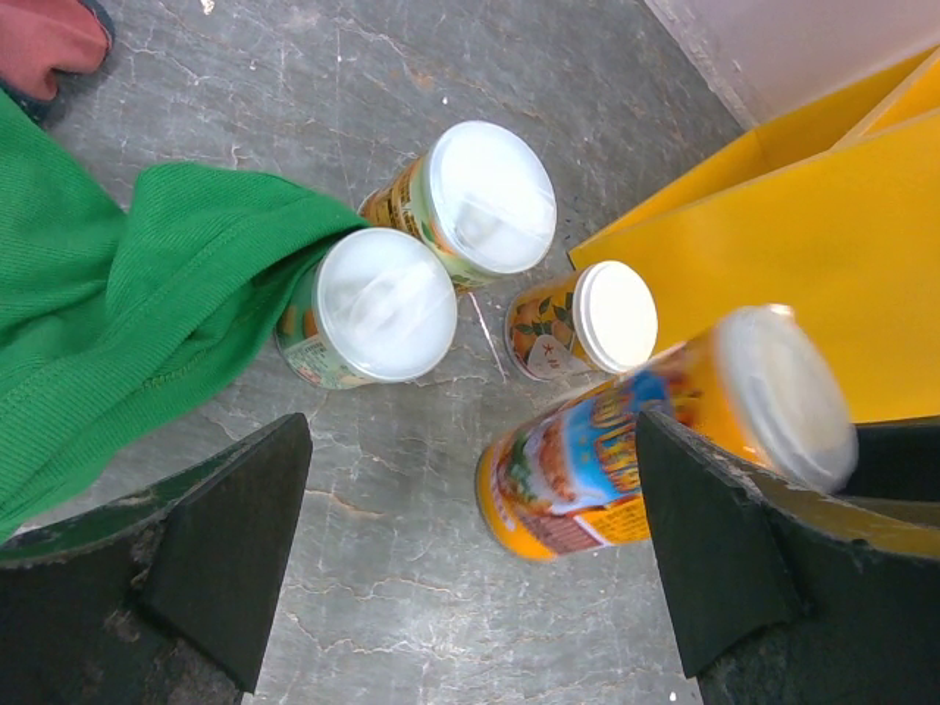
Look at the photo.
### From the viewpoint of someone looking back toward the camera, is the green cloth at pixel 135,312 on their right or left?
right

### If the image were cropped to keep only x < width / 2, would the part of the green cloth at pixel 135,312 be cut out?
no

